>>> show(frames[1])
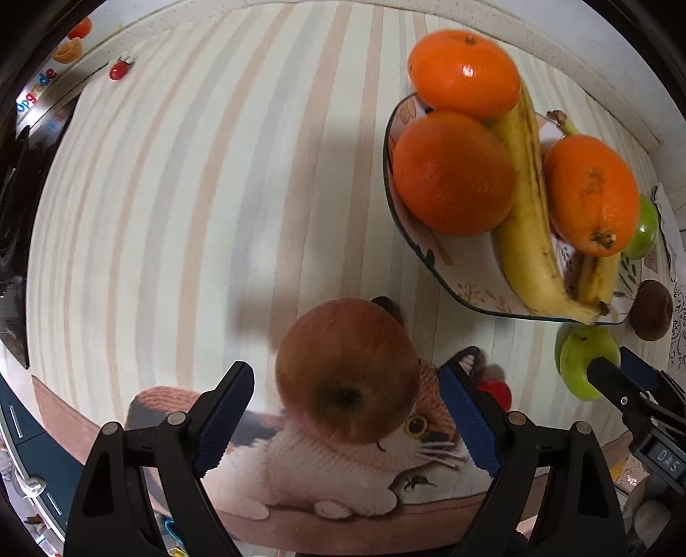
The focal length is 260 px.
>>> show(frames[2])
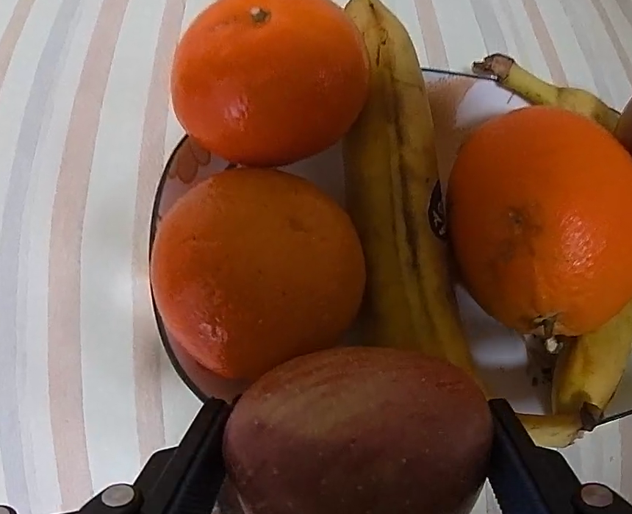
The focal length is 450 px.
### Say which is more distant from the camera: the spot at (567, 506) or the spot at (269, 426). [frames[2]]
the spot at (269, 426)

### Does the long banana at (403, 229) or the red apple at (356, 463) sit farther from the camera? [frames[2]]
the long banana

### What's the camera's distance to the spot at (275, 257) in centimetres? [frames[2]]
11.4 centimetres

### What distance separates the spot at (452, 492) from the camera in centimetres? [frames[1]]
14.5 centimetres

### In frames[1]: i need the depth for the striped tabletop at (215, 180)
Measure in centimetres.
14.7 centimetres

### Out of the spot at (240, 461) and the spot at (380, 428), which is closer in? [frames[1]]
the spot at (380, 428)

